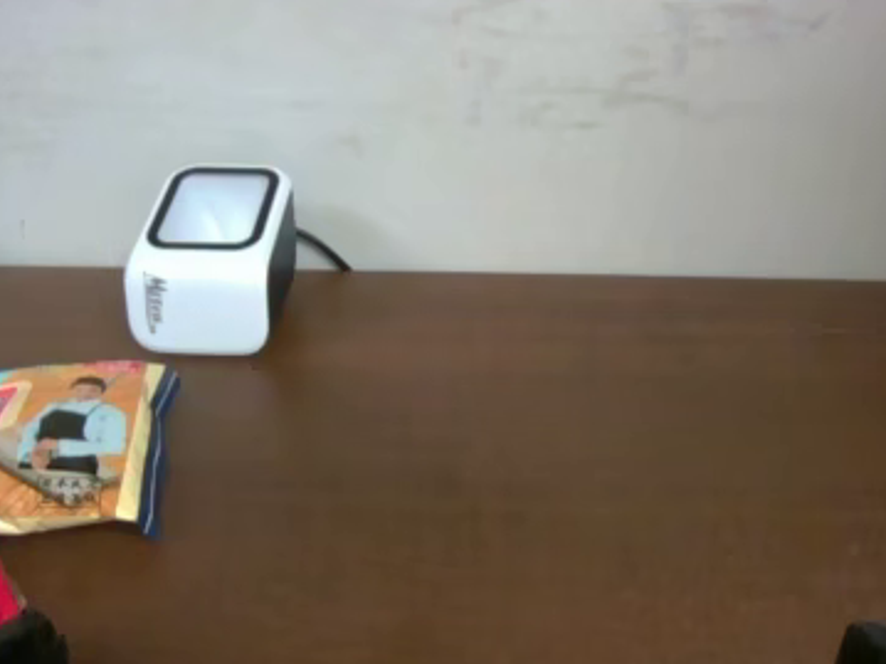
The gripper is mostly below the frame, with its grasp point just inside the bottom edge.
Taken left-right from the claw, the white barcode scanner at (208, 277) is located 5.7 inches to the left.
Looking down the gripper's axis, the fingertips are behind the white barcode scanner at (208, 277) by 15.4 inches.
